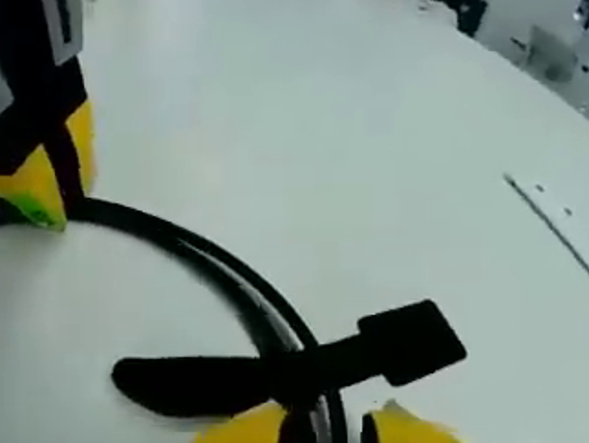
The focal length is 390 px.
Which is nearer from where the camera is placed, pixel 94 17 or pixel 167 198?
pixel 167 198

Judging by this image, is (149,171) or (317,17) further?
(317,17)

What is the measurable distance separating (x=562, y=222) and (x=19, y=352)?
0.363 metres

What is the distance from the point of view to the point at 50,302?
13.1cm

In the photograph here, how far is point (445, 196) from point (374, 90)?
16.8cm

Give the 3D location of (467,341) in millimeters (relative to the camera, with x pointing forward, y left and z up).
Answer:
(161, -80, -56)

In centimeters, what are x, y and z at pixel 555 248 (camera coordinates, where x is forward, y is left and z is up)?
(23.8, -19.2, -2.0)

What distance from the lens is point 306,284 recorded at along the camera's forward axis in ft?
0.555

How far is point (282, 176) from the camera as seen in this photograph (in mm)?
224

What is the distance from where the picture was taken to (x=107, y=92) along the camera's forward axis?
256 mm

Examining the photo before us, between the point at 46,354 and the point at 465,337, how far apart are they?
0.179 meters

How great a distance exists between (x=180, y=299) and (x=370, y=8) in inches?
36.02

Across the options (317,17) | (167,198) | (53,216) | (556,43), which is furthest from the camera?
(556,43)

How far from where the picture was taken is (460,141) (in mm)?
329

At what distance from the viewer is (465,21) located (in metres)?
2.210

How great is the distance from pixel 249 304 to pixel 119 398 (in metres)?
0.064

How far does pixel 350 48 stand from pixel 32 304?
0.475 meters

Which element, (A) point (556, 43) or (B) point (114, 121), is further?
(A) point (556, 43)

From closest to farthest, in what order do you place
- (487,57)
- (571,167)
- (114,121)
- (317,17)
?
(114,121)
(571,167)
(317,17)
(487,57)

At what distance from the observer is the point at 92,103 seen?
9.49 inches

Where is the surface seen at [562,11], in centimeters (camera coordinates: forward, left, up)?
(204.8, -196.8, 159.2)

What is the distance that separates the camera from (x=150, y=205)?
0.183 m

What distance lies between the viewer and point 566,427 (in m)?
0.129
